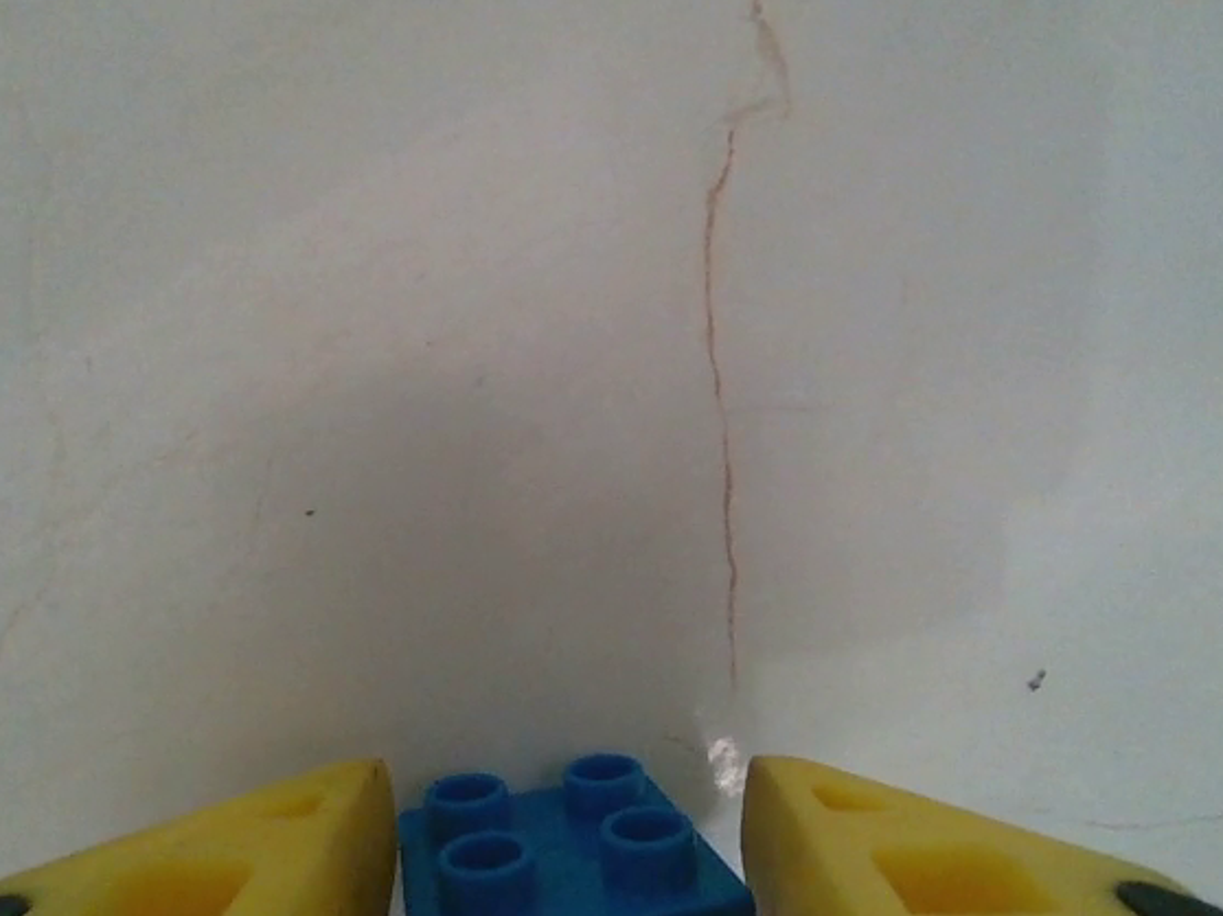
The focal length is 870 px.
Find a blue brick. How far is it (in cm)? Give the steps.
Pixel: (575, 897)
Opposite edges: (404, 880), (739, 880)
Span in the image = 739 - 404 = 335 px
Actual span ≈ 3.2 cm
Distance = focal length * actual span / span in the image = 870 * 3.2 / 335 = 8.3 cm
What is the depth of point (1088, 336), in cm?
12.0
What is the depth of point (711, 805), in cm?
11.1
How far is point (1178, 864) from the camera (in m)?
0.127
